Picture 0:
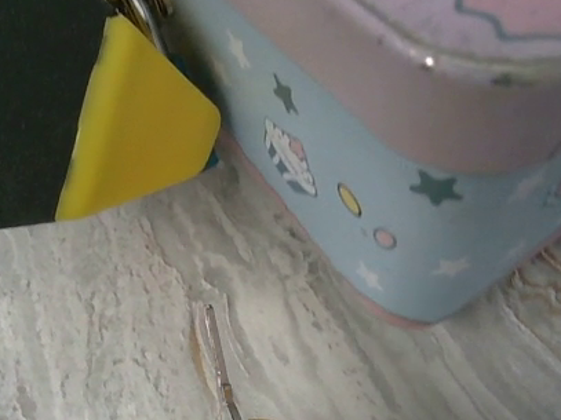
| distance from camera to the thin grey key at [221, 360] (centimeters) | 14.4 |
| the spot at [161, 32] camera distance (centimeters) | 13.2 |
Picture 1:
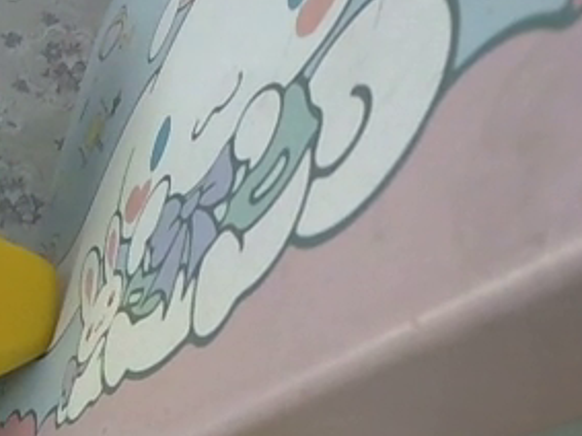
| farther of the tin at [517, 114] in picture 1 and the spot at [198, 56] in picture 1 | spot at [198, 56] in picture 1 |
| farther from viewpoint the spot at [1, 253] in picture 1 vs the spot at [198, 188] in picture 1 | spot at [1, 253] in picture 1 |
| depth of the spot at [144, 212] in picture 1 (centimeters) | 10.0 |
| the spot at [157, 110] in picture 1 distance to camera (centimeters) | 11.3 |
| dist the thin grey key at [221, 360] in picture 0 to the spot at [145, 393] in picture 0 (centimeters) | 2.4 |
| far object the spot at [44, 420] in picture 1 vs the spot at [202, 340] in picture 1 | spot at [44, 420] in picture 1 |
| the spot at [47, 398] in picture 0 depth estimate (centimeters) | 15.1 |
